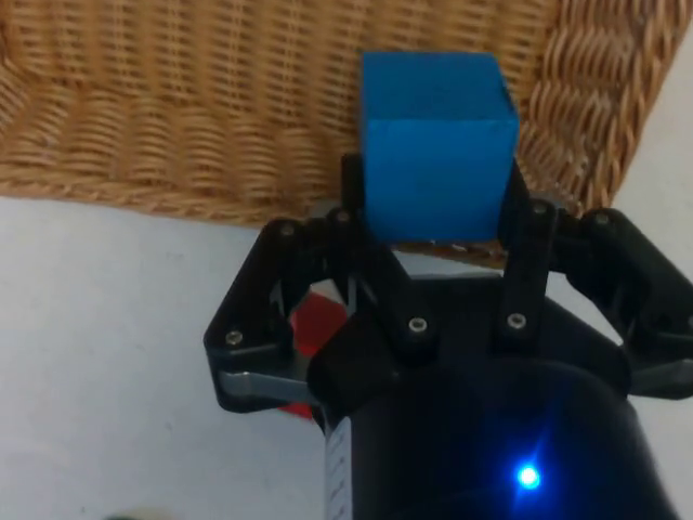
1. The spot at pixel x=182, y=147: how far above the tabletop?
Its height is 38 mm.
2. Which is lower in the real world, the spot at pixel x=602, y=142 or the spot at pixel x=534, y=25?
The spot at pixel x=534, y=25 is lower.
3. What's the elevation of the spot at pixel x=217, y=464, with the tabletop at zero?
Its height is 0 mm.
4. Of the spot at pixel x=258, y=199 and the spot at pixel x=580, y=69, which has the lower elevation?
It's the spot at pixel x=580, y=69.
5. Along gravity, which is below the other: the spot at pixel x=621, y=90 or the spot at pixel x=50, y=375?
It's the spot at pixel x=50, y=375.
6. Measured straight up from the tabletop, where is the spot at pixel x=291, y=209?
Its height is 65 mm.
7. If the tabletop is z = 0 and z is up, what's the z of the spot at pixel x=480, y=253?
It's 75 mm up.
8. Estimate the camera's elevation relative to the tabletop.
The camera is at 310 mm.
